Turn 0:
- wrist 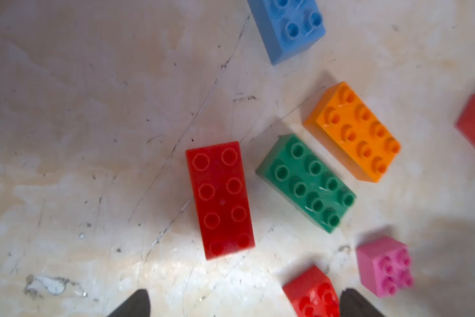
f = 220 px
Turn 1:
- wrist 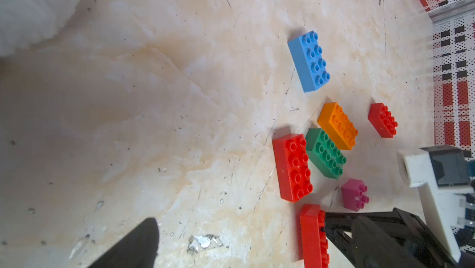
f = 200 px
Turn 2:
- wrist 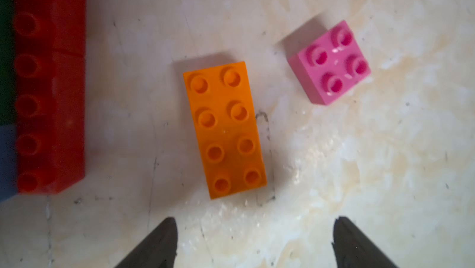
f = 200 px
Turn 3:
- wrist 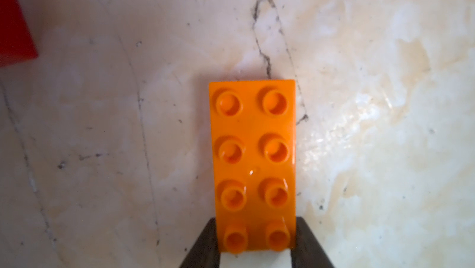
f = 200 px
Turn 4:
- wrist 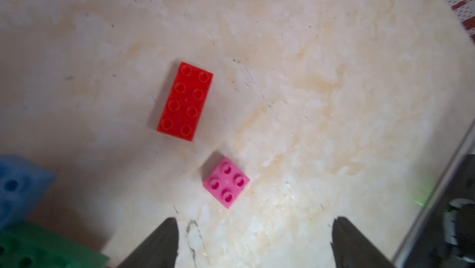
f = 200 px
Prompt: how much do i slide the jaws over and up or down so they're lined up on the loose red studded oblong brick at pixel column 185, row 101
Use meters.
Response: Left by 0.064 metres; up by 0.015 metres.

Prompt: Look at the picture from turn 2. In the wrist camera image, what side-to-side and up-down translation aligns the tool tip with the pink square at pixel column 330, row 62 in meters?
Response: Right by 0.041 metres; up by 0.063 metres.

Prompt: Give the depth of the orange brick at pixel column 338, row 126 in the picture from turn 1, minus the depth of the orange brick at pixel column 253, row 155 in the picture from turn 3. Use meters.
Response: 0.188 metres.

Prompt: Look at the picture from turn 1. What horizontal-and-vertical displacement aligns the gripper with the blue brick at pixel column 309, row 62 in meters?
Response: Right by 0.066 metres; up by 0.032 metres.

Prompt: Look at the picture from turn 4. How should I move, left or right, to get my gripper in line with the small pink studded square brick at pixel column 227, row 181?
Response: Left.

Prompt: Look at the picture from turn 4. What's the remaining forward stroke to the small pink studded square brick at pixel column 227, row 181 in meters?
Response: Around 0.076 metres.

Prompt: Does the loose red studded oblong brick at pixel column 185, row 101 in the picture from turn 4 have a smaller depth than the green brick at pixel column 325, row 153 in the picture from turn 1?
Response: Yes.

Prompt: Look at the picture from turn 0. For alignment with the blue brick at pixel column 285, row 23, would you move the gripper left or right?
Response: Right.

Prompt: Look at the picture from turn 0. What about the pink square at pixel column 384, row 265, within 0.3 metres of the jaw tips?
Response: Yes.

